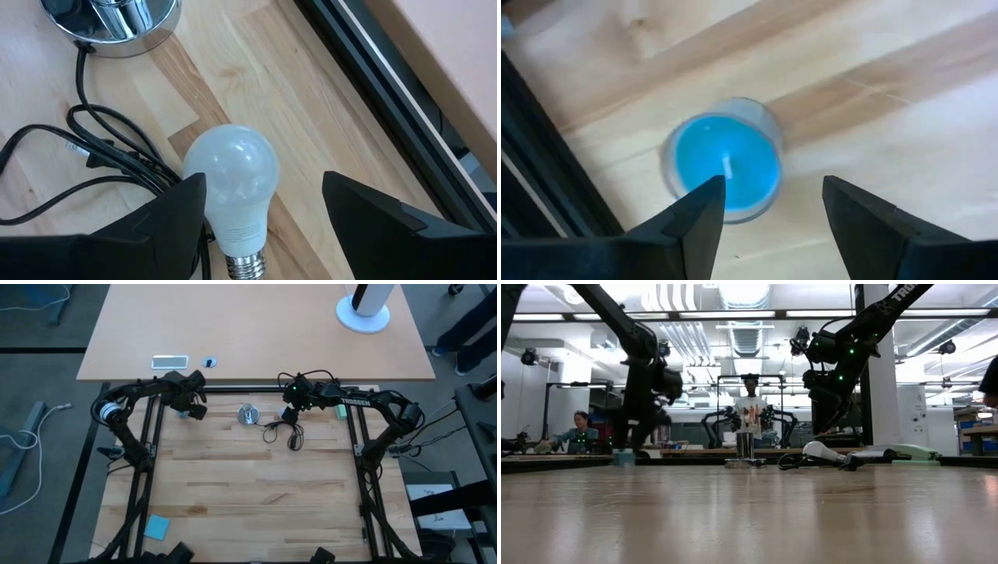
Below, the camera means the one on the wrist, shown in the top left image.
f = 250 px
Query: Distance from the end of the fingers to the lightbulb near (233, 178), please. Report lengths in millimeters.
Result: approx. 31 mm
Query: How far is the socket near (116, 22) from the end effector fingertips? Report lengths in millimeters.
Result: approx. 156 mm
